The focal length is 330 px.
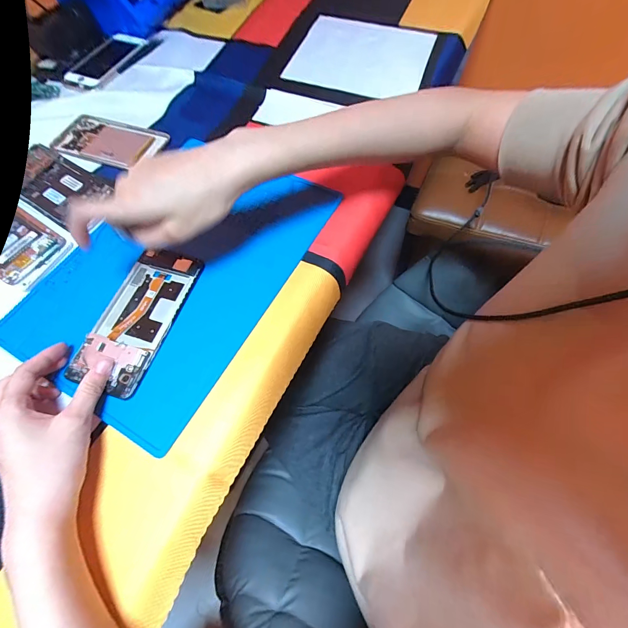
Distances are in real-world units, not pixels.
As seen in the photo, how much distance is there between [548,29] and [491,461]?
0.736 m

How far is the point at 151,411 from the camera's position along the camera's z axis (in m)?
0.282

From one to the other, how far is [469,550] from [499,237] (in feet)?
2.220

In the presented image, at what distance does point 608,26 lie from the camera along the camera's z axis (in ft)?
1.309

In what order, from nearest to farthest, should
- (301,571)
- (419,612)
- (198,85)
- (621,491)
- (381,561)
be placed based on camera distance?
(621,491) → (419,612) → (381,561) → (301,571) → (198,85)

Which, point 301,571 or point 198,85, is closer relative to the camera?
point 301,571

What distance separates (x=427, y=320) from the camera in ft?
2.091

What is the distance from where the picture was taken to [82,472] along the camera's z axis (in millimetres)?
241

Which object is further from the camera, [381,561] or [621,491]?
[381,561]

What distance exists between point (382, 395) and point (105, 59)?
73.8 centimetres

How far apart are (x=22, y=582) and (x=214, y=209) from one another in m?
0.270

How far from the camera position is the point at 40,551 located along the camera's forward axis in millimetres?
202

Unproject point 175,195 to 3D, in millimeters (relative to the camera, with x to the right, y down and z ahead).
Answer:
(-105, -90, 250)

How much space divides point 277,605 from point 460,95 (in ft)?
1.959

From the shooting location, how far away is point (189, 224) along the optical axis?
264 mm

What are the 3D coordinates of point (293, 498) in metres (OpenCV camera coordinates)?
(-0.035, 0.307, 0.548)

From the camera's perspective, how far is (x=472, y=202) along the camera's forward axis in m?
0.798

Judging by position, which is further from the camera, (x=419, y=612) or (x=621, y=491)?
(x=419, y=612)

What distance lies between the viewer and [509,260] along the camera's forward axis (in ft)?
1.718

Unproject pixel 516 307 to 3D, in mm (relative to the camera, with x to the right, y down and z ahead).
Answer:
(184, -6, 300)

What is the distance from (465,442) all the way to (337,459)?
8.08 inches

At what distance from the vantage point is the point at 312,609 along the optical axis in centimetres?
39.1

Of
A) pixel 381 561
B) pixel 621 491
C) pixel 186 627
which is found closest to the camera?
pixel 621 491
